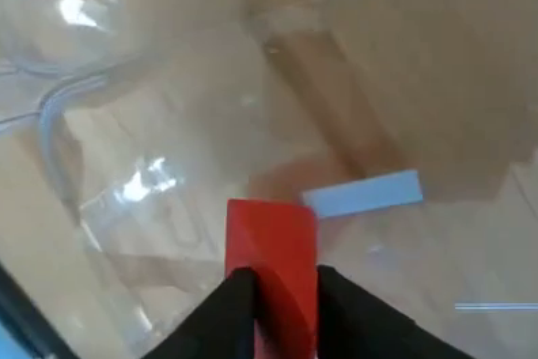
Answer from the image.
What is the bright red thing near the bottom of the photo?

It is a flat-sided red block or similar object, held at the dark gripper.

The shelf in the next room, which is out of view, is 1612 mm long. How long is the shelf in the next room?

The shelf in the next room is 1612 mm long.

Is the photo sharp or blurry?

Somewhat blurry

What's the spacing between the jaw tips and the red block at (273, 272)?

1.9 cm

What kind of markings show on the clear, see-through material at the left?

It has bright white glare spots from reflected light.

